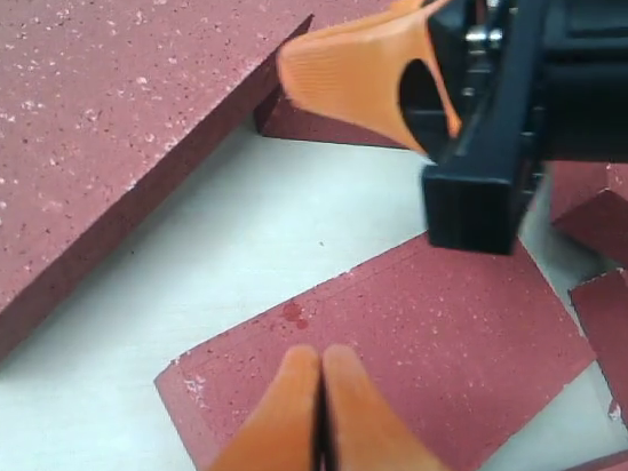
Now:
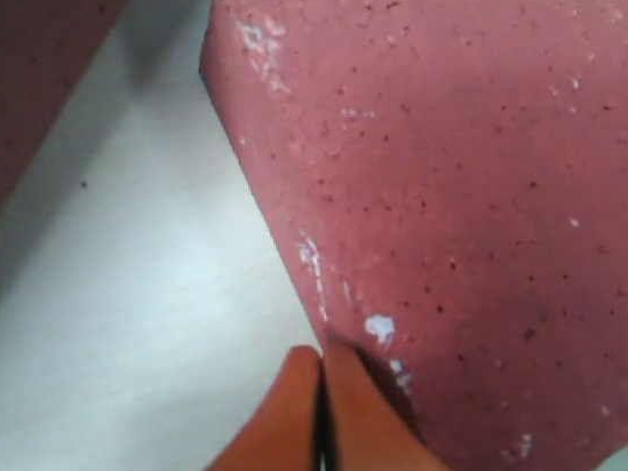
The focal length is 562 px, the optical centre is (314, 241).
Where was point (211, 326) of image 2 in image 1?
[178, 329]
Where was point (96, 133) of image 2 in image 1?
[142, 236]
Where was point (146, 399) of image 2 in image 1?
[142, 356]
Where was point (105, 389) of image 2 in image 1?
[124, 347]
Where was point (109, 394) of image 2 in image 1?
[125, 350]
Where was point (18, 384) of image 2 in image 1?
[86, 336]
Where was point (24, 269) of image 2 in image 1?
[99, 287]
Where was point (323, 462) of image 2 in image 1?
on the gripper
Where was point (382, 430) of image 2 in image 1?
on the gripper
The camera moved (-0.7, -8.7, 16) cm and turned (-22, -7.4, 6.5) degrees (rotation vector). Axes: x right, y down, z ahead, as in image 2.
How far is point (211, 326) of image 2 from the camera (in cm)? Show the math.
Match in image 1: (178, 329)
Lens distortion: small
Without the rotation = (178, 329) rotated by (22, 7.4, -6.5) degrees = (251, 122)
Disparity in y = 122 − 326 = -204 px
Pixels from centre = 122 − 241 = -119 px
Depth = (focal length × move down − pixels from centre × move ahead) ÷ disparity = (562 × (-8.7) − (-119) × 16) ÷ (-204) = (-4889.4 − (-1904)) ÷ (-204) = -2985.4 ÷ (-204) = 14.6 cm
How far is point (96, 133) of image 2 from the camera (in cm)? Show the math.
Match in image 1: (142, 236)
Lens distortion: small
Without the rotation = (142, 236) rotated by (22, 7.4, -6.5) degrees = (198, 29)
Disparity in y = 29 − 133 = -104 px
Pixels from centre = 29 − 241 = -212 px
Depth = (focal length × move down − pixels from centre × move ahead) ÷ disparity = (562 × (-8.7) − (-212) × 16) ÷ (-104) = (-4889.4 − (-3392)) ÷ (-104) = -1497.4 ÷ (-104) = 14.4 cm
